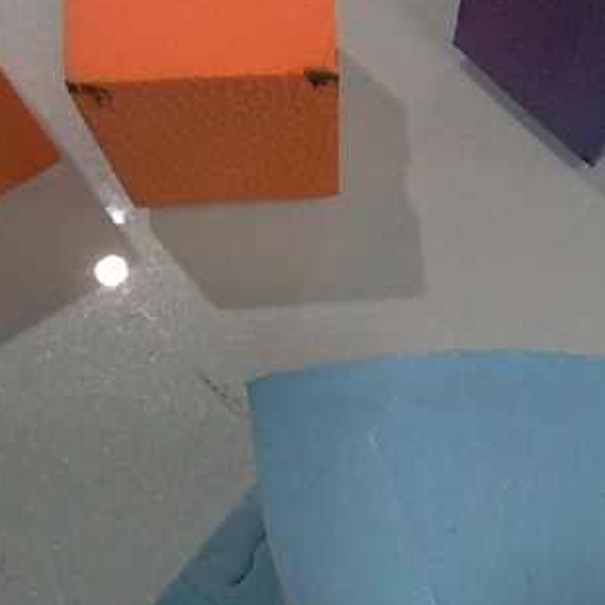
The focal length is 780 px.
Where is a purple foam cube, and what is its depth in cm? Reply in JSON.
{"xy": [590, 8], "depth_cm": 18.8}
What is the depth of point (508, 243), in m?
0.232
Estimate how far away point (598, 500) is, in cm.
8.2
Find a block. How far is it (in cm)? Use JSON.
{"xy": [204, 85], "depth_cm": 16.9}
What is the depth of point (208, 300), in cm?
22.2
